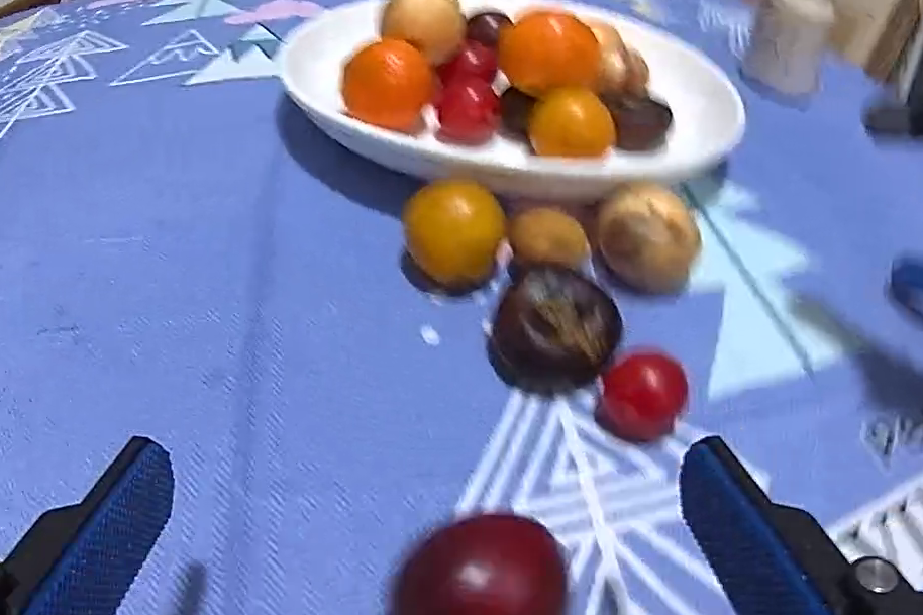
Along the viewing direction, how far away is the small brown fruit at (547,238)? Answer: 22.5 centimeters.
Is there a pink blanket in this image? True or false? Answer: False.
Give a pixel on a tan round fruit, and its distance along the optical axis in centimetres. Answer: (648,238), 21.9 centimeters
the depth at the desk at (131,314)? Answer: 21.5 centimeters.
